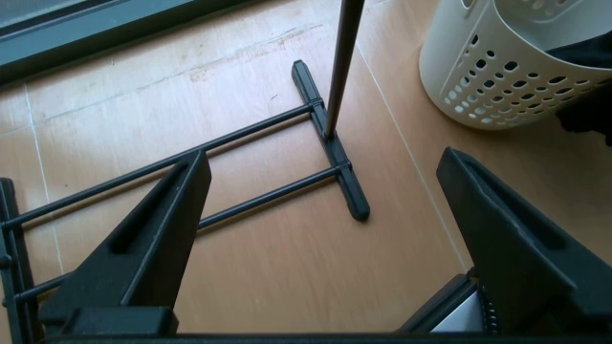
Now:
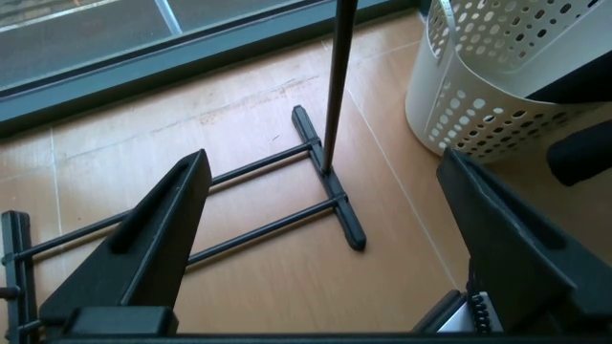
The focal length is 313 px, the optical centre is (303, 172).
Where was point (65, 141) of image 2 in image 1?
[42, 100]
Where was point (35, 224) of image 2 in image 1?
[20, 190]
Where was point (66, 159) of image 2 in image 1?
[45, 119]
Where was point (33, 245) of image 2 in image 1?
[21, 213]
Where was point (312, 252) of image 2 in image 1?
[312, 222]
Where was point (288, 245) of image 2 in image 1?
[287, 214]
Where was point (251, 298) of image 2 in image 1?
[250, 268]
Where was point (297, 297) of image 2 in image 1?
[297, 268]
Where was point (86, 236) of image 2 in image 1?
[75, 204]
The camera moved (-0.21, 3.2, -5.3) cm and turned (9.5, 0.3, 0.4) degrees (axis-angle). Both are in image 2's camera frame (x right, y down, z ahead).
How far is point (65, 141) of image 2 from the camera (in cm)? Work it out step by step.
Same point in image 1: (42, 100)
Lens distortion: small
Without the rotation = (42, 100) rotated by (-9.5, -0.3, -0.4) degrees = (45, 155)
Shift in x = 45 - 65 = -20 px
Pixels from centre = 45 - 303 = -258 px
Depth = (focal length × move right - pixels from centre × move ahead) / shift = (313 × (-0.21) - (-258) × (-5.3)) / (-20) = (-65.73 - 1367.4) / (-20) = -1433.13 / (-20) = 71.7 cm
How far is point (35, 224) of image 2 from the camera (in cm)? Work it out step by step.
Same point in image 1: (20, 190)
Lens distortion: small
Without the rotation = (20, 190) rotated by (-9.5, -0.3, -0.4) degrees = (10, 245)
Shift in x = 10 - 35 = -25 px
Pixels from centre = 10 - 303 = -293 px
Depth = (focal length × move right - pixels from centre × move ahead) / shift = (313 × (-0.21) - (-293) × (-5.3)) / (-25) = (-65.73 - 1552.9) / (-25) = -1618.63 / (-25) = 64.7 cm
